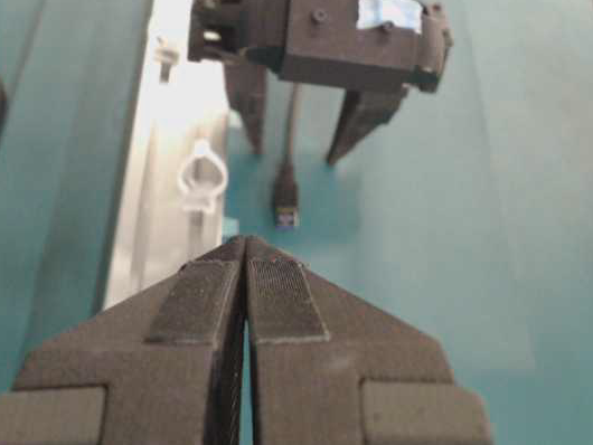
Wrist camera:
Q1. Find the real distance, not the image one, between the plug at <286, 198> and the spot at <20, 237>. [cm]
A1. 16.5cm.

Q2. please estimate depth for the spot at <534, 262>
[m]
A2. 0.470m.

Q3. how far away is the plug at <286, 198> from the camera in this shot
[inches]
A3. 18.1in.

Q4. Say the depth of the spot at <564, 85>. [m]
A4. 0.574m.

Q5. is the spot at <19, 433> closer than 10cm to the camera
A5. Yep.

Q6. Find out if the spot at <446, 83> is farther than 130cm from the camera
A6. Nope.

